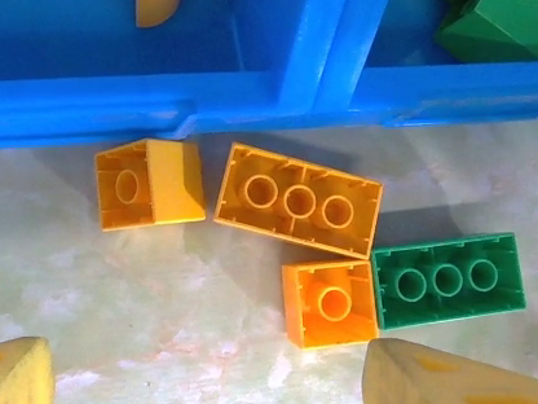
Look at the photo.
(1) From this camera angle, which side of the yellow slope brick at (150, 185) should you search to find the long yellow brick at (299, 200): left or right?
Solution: right
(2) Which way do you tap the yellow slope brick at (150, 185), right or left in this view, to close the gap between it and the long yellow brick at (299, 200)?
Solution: right
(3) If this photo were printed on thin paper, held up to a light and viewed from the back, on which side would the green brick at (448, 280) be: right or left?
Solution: left
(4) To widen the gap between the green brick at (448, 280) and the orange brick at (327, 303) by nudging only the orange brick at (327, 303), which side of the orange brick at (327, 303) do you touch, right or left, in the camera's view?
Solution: right
